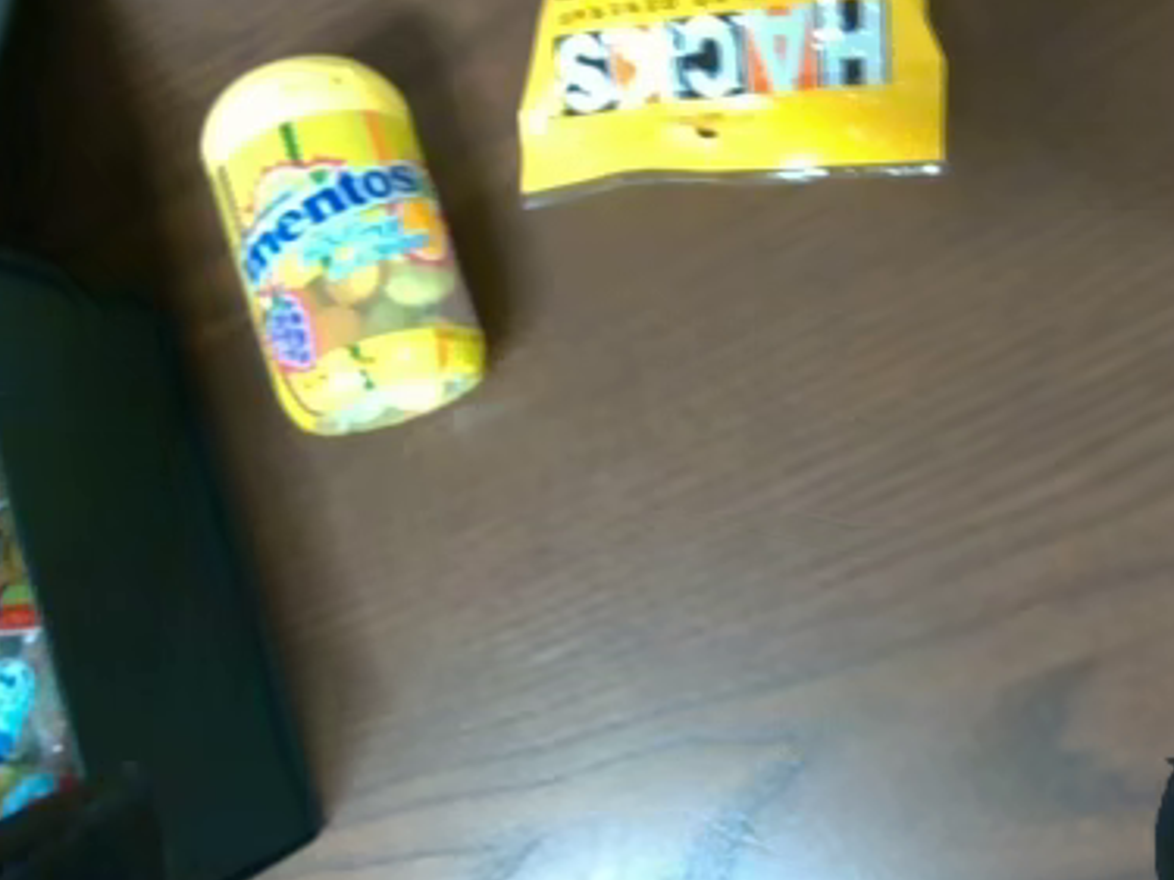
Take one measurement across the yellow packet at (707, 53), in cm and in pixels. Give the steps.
Physical size: about 10.9 cm
Endpoints: (533, 53), (940, 53)
Size in the image = 940 - 533 = 407 px
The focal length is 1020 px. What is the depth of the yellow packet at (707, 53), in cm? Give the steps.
Depth = focal length * physical size / size in the image = 1020 * 10.9 / 407 = 27.3 cm
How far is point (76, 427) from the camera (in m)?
0.275
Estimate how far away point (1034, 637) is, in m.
0.263
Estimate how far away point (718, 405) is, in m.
0.285
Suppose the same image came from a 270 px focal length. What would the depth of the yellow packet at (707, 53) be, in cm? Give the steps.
Depth = focal length * physical size / size in the image = 270 * 10.9 / 407 = 7.2 cm
